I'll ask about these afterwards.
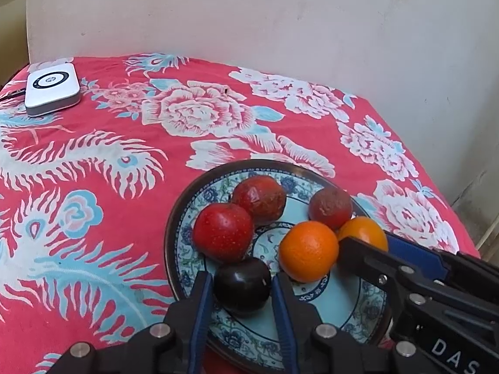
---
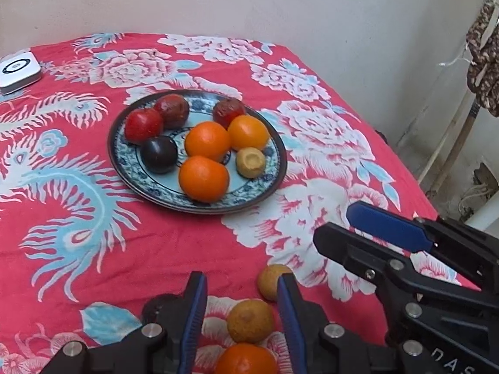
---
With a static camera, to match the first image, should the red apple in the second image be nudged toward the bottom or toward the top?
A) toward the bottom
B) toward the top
A) toward the bottom

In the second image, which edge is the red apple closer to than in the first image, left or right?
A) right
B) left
B) left

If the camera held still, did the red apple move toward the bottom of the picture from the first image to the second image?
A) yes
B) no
B) no

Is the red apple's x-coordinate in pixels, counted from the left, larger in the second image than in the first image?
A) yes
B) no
B) no

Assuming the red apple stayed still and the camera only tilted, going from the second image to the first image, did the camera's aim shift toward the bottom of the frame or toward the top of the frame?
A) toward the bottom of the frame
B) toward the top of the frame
B) toward the top of the frame

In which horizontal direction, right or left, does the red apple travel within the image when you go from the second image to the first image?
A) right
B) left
A) right

